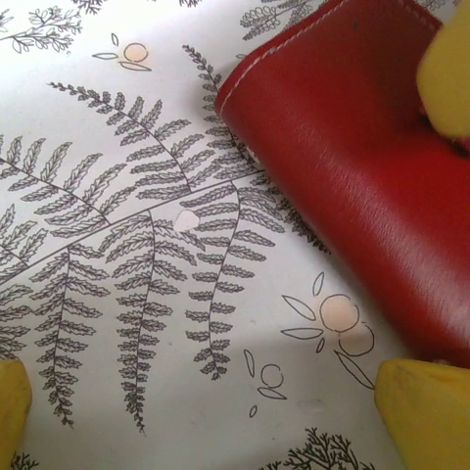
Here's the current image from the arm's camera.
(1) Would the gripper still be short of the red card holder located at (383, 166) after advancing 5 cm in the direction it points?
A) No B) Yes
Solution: A) No
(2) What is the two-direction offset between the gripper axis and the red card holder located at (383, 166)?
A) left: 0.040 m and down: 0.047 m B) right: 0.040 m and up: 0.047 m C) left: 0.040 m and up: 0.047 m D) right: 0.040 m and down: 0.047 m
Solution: B) right: 0.040 m and up: 0.047 m
